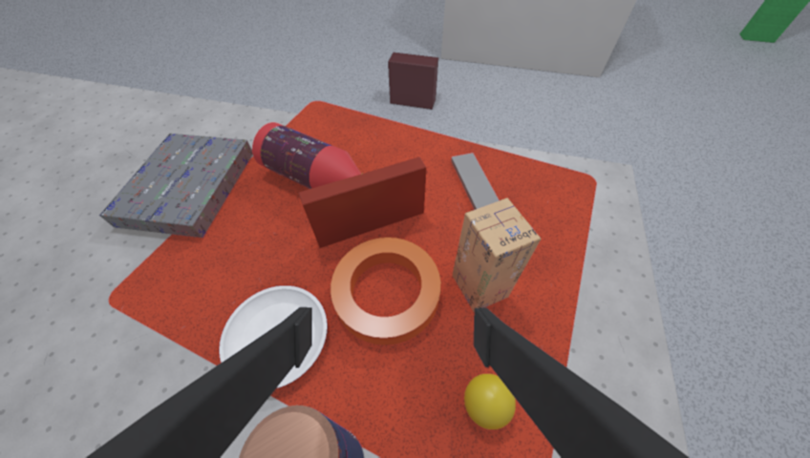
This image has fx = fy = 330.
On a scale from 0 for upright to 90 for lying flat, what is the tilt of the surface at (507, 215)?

90°

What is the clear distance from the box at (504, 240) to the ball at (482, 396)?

67 mm

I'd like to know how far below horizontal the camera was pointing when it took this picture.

54°

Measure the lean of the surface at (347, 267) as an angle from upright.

90°

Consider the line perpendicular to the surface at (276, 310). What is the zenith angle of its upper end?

0°

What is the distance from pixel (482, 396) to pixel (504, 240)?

128 mm

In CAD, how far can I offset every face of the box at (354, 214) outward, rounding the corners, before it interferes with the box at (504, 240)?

95 mm

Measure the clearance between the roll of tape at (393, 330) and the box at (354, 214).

28 mm

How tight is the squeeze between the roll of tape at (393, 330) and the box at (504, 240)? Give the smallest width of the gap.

19 mm

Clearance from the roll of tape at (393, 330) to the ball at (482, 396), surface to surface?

67 mm

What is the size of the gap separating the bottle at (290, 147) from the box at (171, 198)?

32 mm

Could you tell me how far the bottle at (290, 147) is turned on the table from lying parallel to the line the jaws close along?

31°

